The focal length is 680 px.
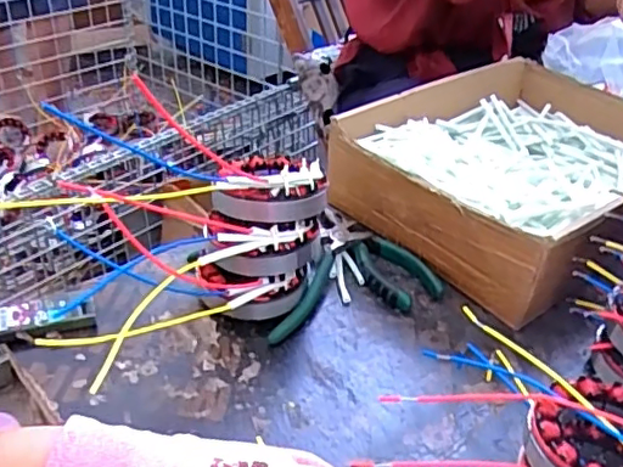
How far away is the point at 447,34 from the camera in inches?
40.25

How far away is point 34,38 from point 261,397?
1441 millimetres

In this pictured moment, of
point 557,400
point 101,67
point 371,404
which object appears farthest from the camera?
point 101,67

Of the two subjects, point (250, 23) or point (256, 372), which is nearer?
point (256, 372)

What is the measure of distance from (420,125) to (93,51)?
135.3 cm

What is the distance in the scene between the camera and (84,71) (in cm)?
178.6

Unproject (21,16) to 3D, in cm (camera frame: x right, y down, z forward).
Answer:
(-66.5, -49.9, 159.7)

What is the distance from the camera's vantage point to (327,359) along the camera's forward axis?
1.629 ft

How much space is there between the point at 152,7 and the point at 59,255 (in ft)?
2.554

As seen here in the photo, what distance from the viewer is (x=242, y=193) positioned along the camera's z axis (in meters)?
0.482

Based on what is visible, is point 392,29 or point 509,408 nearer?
point 509,408

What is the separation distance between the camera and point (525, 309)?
527 millimetres

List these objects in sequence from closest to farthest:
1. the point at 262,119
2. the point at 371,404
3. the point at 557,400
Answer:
the point at 557,400 < the point at 371,404 < the point at 262,119

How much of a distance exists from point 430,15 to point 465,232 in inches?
22.74

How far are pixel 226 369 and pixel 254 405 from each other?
3.8cm

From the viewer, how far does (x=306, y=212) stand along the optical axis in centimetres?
49.1

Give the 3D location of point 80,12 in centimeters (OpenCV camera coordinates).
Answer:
(-55.0, -52.8, 165.4)

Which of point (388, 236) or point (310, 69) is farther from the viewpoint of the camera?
point (310, 69)

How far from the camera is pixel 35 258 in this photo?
1057 millimetres

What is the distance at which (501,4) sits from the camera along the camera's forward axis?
861 mm

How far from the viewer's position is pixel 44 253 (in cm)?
107.3

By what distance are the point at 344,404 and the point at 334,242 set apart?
0.534ft

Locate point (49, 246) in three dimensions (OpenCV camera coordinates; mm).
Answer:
(-406, 20, 1078)
